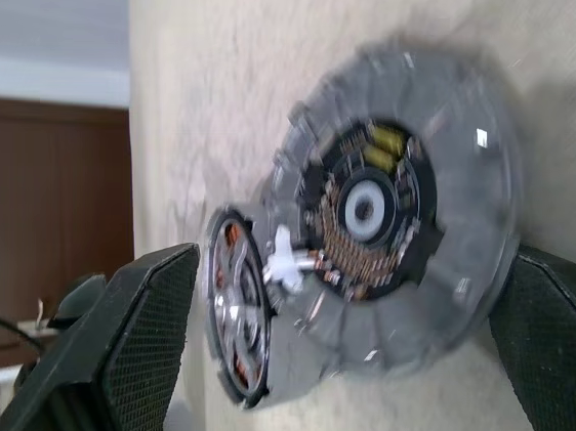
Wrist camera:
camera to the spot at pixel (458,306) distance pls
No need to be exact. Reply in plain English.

In this image, the depth of the spot at pixel (458,306) is roughly 8 cm.

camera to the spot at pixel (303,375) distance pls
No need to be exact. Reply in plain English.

In this image, the depth of the spot at pixel (303,375) is roughly 14 cm.

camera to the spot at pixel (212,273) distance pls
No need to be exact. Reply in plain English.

In this image, the depth of the spot at pixel (212,273) is roughly 19 cm.

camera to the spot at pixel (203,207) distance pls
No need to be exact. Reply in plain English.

In this image, the depth of the spot at pixel (203,207) is roughly 31 cm.

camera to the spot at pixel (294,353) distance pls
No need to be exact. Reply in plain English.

In this image, the depth of the spot at pixel (294,353) is roughly 14 cm.

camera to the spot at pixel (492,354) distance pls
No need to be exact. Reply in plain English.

In this image, the depth of the spot at pixel (492,354) is roughly 10 cm.

